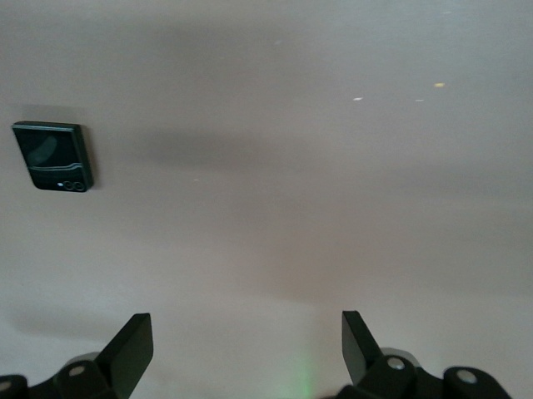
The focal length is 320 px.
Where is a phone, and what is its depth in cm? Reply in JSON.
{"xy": [54, 155], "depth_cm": 37.3}
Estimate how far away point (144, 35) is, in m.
0.317
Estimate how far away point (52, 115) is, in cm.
36.5
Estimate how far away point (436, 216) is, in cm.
39.4
